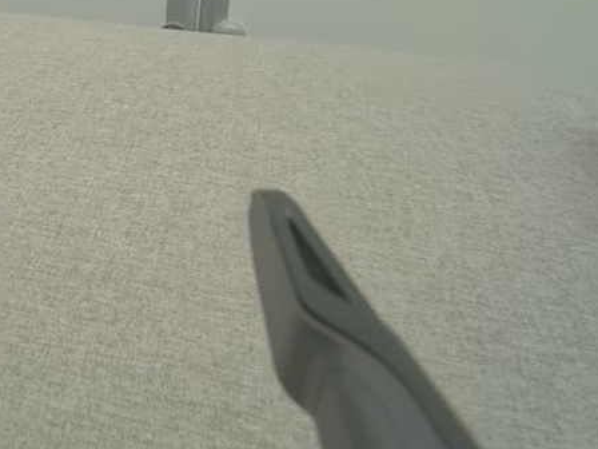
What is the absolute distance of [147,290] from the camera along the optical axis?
9.23 inches

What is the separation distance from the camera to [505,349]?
0.251 m

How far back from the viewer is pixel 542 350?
0.838 ft

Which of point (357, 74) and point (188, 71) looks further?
point (357, 74)

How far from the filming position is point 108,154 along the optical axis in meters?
0.291

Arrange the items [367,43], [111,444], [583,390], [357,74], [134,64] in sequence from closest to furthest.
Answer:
1. [111,444]
2. [583,390]
3. [134,64]
4. [357,74]
5. [367,43]

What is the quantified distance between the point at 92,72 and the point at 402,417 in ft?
1.051

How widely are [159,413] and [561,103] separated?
0.303 metres

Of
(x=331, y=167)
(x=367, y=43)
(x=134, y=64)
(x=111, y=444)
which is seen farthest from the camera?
(x=367, y=43)

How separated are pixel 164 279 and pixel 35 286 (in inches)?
1.85

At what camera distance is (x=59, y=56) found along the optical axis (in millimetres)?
365

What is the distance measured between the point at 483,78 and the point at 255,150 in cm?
17.7

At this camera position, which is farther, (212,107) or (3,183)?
(212,107)

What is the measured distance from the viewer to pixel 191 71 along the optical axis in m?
0.375

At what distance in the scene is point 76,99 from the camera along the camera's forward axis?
324mm

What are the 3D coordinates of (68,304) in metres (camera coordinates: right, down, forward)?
(-0.078, 0.029, 0.222)

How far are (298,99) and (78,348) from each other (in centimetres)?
20.0

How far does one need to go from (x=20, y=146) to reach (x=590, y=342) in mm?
231

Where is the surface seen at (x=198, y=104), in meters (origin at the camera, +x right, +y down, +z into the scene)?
(-0.050, -0.061, 0.339)

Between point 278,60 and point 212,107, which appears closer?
point 212,107

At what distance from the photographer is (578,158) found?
362mm

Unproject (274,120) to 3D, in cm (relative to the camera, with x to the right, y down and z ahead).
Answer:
(-1.2, -5.2, 34.0)

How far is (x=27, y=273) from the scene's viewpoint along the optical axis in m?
0.228
